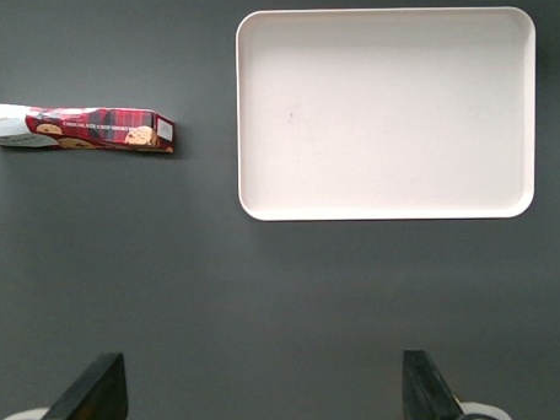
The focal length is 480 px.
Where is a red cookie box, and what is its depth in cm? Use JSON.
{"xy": [64, 130], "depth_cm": 55.5}
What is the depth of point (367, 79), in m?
0.614
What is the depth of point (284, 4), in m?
0.611
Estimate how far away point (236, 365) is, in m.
0.636
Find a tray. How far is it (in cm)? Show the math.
Location: (386, 208)
Endpoints: (238, 116), (535, 112)
Size in pixels = √((535 - 238)² + (116 - 112)²) = 297 px
Real size ≈ 38.3 cm
Distance from the camera = focal length · real size / size in pixels = 480 · 38.3 / 297 = 61.9 cm
